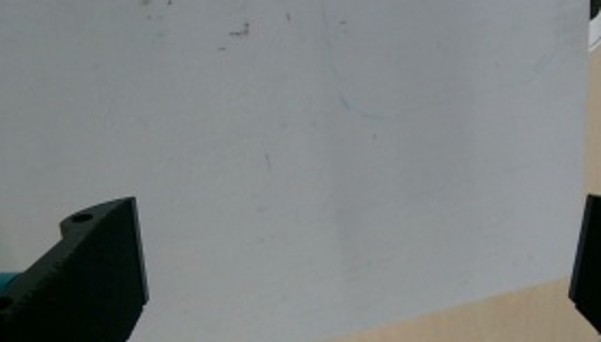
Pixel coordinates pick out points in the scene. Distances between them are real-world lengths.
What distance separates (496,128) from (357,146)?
4.62 inches

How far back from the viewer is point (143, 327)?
1.319 feet

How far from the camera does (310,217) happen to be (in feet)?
1.271

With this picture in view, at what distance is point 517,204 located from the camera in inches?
16.30

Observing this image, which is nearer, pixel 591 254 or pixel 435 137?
pixel 591 254

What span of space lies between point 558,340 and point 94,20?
0.542 m

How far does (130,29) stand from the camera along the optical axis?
1.052 feet

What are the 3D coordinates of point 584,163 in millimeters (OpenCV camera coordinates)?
(266, -7, 435)

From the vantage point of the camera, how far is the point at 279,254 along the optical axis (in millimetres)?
395

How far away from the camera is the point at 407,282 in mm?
425

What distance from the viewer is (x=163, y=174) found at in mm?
358

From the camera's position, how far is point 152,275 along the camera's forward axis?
0.385 meters

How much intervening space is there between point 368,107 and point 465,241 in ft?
0.518

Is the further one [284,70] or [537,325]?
[537,325]

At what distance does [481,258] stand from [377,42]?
222mm

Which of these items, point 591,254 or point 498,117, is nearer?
point 591,254

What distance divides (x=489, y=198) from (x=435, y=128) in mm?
86

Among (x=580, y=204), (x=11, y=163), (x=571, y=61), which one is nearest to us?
(x=11, y=163)

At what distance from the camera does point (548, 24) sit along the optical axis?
363 millimetres

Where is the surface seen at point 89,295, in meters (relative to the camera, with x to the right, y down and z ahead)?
(-0.036, 0.021, 0.079)

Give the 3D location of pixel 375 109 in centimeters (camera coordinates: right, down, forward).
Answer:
(5.8, -4.7, 36.4)

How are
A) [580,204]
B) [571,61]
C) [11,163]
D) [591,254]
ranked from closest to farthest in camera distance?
1. [591,254]
2. [11,163]
3. [571,61]
4. [580,204]

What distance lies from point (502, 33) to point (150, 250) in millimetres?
323
